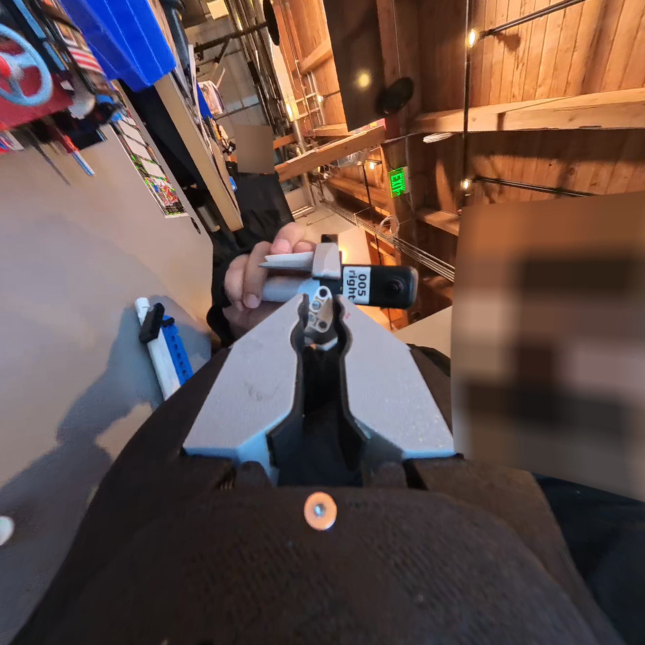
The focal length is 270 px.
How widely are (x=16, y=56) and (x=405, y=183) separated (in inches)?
180.58

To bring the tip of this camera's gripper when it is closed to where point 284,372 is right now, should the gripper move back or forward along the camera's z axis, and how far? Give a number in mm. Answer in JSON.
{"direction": "back", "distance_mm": 67}

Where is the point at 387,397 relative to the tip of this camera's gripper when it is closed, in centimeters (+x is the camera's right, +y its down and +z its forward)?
(1.9, 3.6, -7.5)

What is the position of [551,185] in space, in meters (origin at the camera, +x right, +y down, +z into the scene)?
(2.177, -1.301, 2.577)

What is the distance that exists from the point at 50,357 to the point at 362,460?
14.4 centimetres

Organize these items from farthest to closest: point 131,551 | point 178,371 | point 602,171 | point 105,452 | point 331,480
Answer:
point 602,171, point 331,480, point 178,371, point 105,452, point 131,551

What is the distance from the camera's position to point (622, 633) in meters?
0.198

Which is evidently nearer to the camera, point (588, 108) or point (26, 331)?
point (26, 331)

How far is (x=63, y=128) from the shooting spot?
0.178 m

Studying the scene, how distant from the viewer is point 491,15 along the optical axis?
2.408 meters

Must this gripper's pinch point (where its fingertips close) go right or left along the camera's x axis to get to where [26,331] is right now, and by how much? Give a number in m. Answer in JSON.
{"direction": "left", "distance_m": 0.128}

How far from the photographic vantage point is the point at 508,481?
0.192ft

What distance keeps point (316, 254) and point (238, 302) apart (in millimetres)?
105

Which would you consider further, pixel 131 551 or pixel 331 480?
pixel 331 480

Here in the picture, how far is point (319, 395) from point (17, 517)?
13.69 inches

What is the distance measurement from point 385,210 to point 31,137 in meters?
5.201

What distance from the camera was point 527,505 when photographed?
0.178 ft

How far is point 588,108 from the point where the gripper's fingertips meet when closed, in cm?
293.5

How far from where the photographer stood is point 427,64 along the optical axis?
10.526ft

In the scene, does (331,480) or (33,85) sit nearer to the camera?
(33,85)

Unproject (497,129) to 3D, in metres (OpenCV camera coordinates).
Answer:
(1.633, -1.796, 2.522)

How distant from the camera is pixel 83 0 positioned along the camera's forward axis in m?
0.253

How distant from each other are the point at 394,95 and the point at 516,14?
1.302 meters

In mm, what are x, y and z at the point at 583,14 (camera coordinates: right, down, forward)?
(1824, -2156, 1895)

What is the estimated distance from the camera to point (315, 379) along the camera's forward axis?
43.1cm

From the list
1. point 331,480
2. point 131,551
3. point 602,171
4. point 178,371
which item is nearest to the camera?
point 131,551

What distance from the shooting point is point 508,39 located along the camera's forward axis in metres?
2.378
